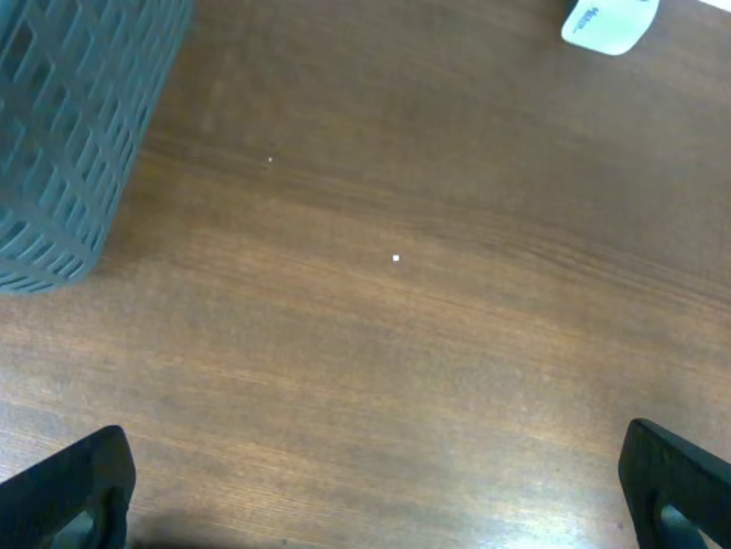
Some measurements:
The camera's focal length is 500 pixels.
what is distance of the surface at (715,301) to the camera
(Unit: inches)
20.7
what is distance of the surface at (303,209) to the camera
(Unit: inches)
18.5
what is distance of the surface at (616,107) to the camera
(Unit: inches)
22.2
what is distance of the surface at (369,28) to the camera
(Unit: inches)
20.8
